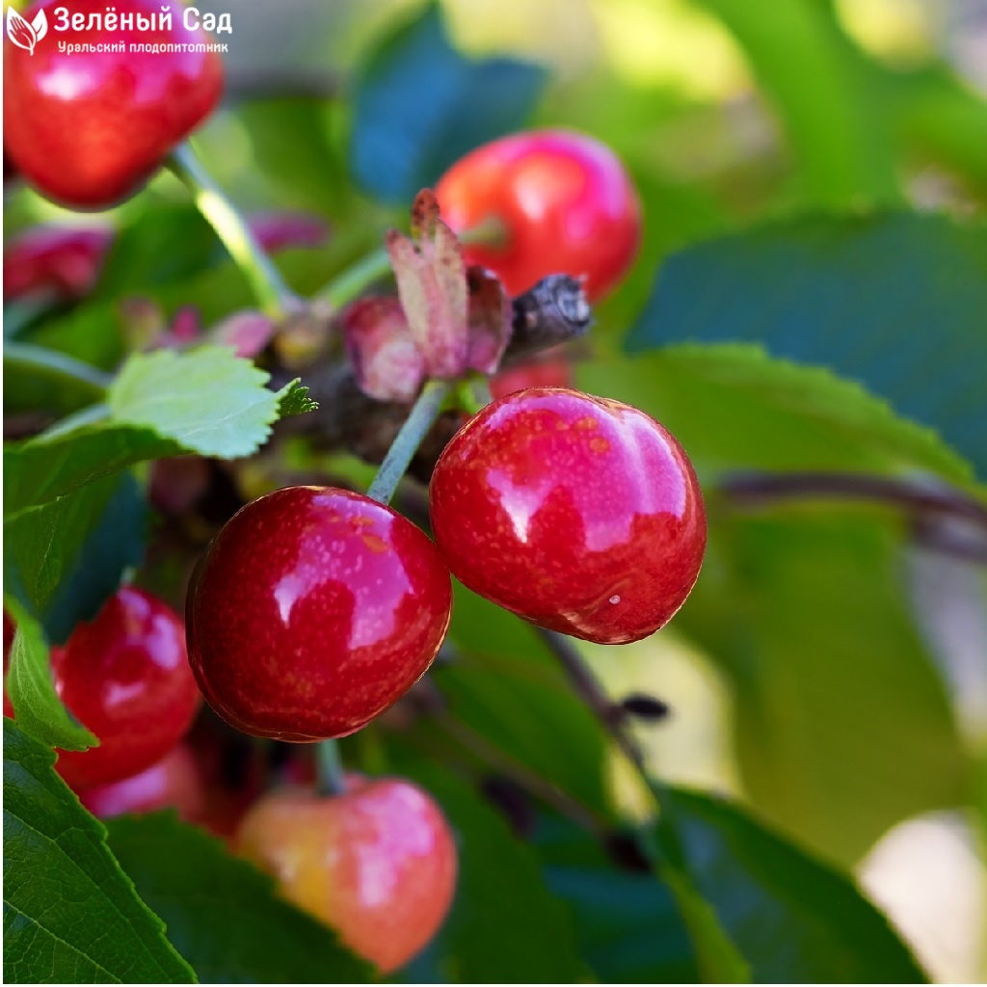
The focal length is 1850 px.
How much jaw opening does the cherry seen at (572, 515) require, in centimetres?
About 2.3 cm.
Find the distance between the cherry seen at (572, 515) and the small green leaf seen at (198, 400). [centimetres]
Roughly 3.3 cm.
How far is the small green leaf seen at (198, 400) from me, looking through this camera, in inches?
Somewhere near 6.1 in.
